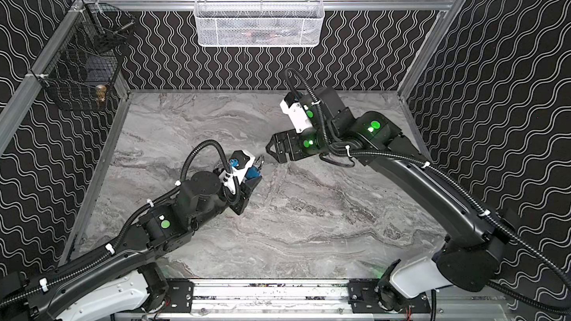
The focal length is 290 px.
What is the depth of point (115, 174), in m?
0.98
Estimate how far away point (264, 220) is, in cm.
88.7
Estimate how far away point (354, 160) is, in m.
0.48
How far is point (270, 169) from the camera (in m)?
1.00
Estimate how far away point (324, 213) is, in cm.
90.1
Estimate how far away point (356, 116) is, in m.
1.14
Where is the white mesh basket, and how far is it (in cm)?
(301, 27), 88.3 cm
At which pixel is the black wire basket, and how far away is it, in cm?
(78, 74), 94.2 cm
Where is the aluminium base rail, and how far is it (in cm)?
(211, 298), 76.7 cm
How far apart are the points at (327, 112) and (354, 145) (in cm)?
7.7
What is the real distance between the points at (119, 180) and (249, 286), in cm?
53.6
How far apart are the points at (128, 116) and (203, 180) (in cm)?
72.8
